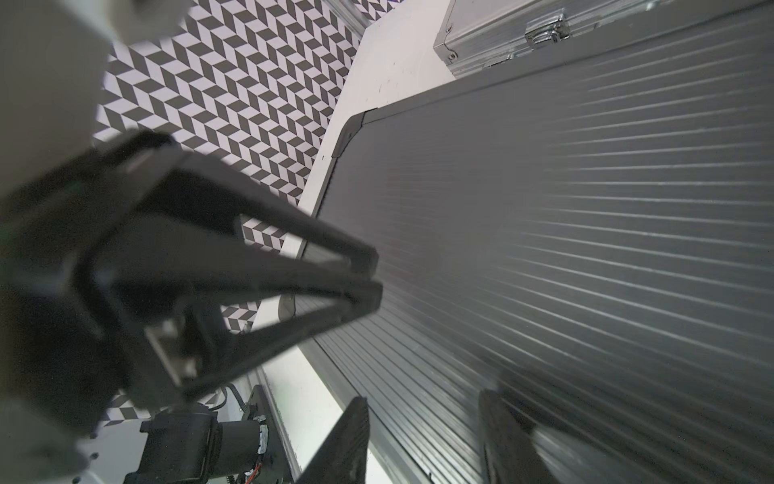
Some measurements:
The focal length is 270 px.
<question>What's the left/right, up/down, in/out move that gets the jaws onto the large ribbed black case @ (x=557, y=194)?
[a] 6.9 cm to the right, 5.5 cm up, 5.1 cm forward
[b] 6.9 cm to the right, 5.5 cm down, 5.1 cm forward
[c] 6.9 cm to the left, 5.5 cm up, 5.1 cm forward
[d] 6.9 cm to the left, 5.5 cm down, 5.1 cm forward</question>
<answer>[a] 6.9 cm to the right, 5.5 cm up, 5.1 cm forward</answer>
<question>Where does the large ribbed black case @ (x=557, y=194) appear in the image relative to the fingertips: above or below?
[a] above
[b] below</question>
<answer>[a] above</answer>
